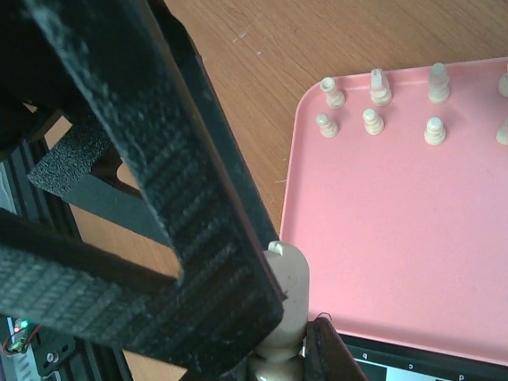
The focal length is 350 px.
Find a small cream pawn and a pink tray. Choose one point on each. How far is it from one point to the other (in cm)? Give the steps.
Small cream pawn: pixel (373, 120), depth ≈ 28.5 cm
Pink tray: pixel (430, 243), depth ≈ 26.6 cm
Difference across the image ≈ 10.6 cm
Depth difference = 28.5 - 26.6 = 1.9 cm
Straight-line distance = √(difference across the image² + depth difference²) = √(10.6² + 1.9²) = 10.8 cm
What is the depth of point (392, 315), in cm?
26.6
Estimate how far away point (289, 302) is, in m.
0.083
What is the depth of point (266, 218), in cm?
10.5
